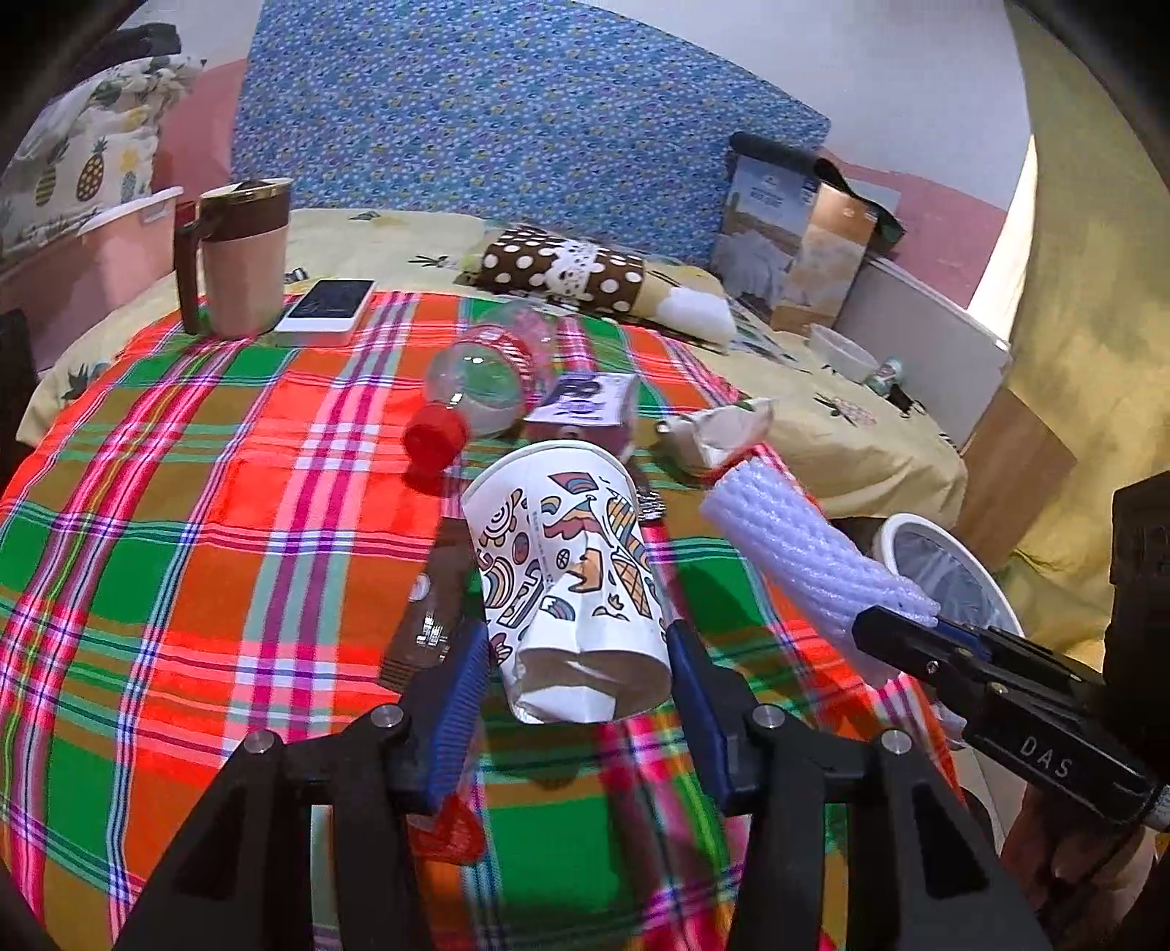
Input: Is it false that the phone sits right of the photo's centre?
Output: Yes.
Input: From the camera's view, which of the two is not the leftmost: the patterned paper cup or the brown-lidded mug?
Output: The patterned paper cup.
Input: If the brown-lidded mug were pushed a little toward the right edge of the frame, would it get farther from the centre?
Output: No.
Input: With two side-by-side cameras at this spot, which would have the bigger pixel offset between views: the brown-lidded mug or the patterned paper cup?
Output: The patterned paper cup.
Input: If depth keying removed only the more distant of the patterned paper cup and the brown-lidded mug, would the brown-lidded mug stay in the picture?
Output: No.
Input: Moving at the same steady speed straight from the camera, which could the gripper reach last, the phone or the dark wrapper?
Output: The phone.
